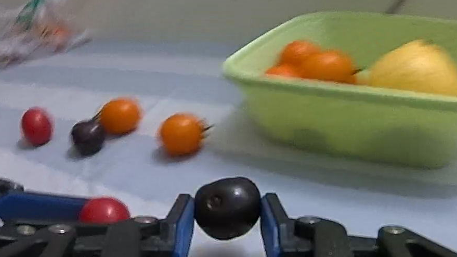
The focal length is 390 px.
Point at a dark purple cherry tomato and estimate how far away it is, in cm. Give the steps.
Position in the image: (227, 207)
Edge pixels: (227, 178), (227, 240)
Size in the image = 240 − 178 = 62 px
Real size ≈ 2.4 cm
Depth = focal length × real size ÷ size in the image = 390 × 2.4 ÷ 62 = 15.1 cm
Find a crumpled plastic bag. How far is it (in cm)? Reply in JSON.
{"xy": [22, 33], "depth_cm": 58.8}
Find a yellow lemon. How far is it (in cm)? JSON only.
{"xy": [417, 69], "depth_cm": 20.4}
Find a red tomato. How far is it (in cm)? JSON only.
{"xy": [36, 127], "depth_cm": 30.4}
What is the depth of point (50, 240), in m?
0.08
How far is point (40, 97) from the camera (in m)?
0.42
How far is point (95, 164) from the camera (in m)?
0.28
